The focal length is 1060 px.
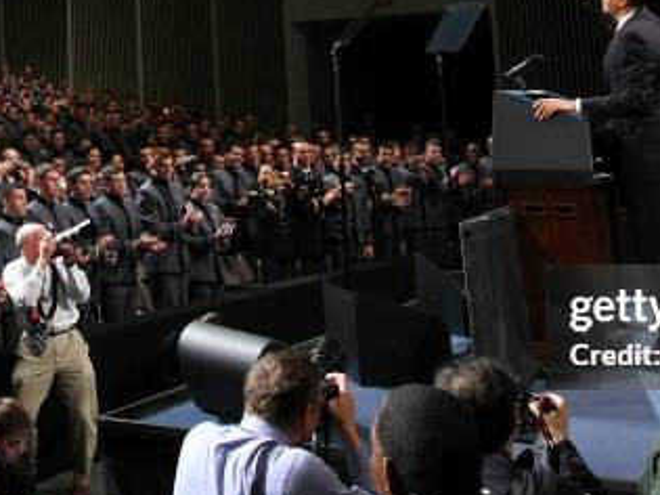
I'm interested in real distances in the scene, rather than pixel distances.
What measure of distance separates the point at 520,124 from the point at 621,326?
766 mm

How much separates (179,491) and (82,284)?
309 centimetres

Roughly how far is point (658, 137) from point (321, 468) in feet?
5.69

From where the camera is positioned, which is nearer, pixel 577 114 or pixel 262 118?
pixel 577 114

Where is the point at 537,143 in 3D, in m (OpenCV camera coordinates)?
(0.67, -0.33, 3.34)

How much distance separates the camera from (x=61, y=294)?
5.16 m

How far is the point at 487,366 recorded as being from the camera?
2.02 m

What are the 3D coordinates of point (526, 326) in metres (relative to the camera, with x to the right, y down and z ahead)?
(0.66, 0.26, 3.49)

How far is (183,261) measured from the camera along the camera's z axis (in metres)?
7.88

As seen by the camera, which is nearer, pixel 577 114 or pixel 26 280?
pixel 577 114

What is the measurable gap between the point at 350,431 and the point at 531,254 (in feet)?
4.47

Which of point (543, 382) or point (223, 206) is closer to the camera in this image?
point (543, 382)

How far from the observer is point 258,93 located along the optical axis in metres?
16.2

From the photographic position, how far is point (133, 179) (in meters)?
9.25

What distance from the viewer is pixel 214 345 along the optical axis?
303cm

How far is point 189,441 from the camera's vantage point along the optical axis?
2313mm

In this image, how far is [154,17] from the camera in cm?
1723

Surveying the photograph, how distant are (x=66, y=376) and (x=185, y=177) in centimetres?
472

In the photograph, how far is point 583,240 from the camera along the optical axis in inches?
132

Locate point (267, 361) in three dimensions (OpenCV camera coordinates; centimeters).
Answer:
(-13, 23, 217)

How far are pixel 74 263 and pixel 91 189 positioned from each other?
1965 millimetres

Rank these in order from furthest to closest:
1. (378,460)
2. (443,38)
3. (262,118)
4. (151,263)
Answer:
(262,118)
(151,263)
(443,38)
(378,460)

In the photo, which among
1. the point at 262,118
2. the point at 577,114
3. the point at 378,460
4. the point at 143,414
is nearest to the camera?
the point at 378,460
